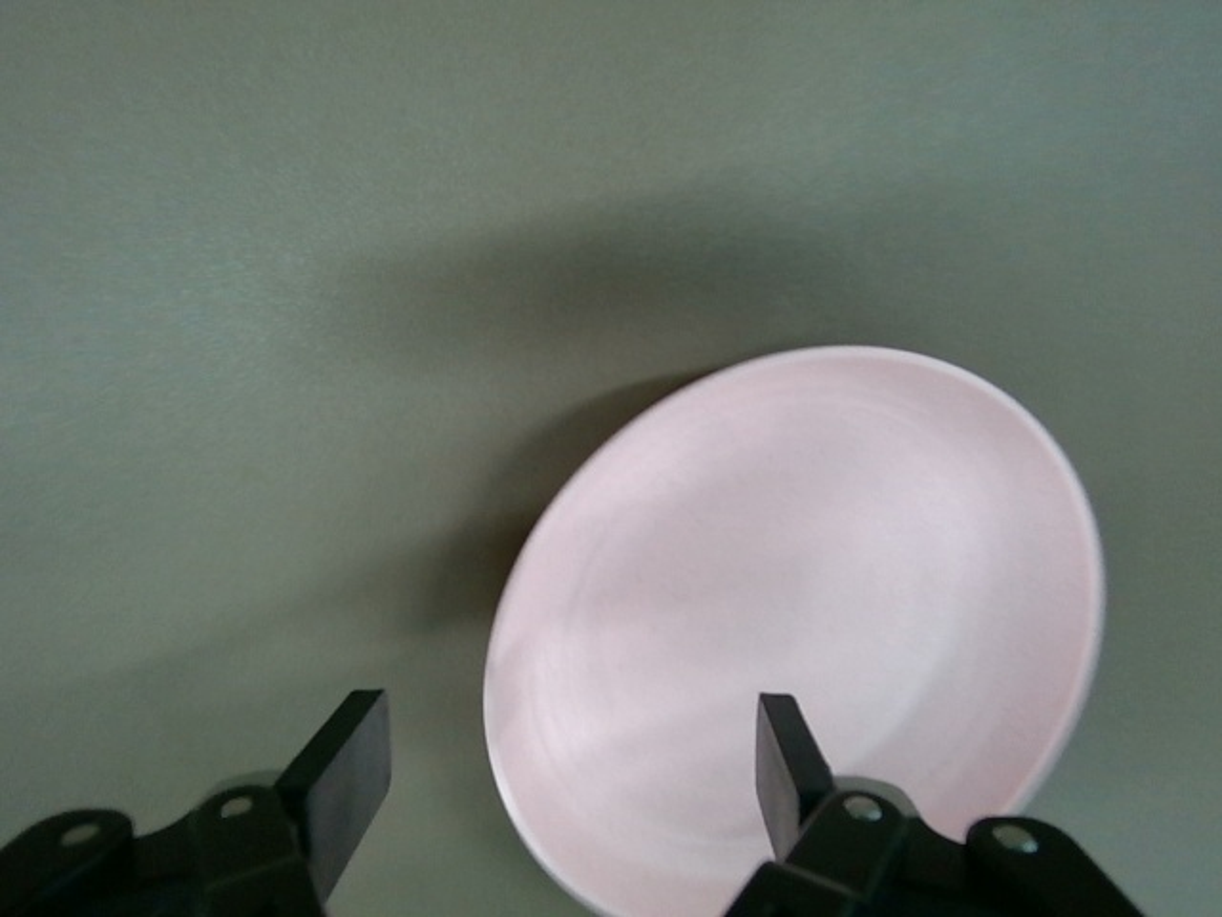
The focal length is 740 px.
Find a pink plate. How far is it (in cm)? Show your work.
Pixel: (846, 530)
Opposite edges: (486, 717), (1093, 522)
Size in the image = √((1093 − 486)² + (717 − 522)²) = 638 px
True size ≈ 19.7 cm
Depth = focal length × true size ÷ size in the image = 740 × 19.7 ÷ 638 = 22.8 cm
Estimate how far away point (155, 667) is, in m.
0.209
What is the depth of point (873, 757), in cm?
26.3
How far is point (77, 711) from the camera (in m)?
0.207
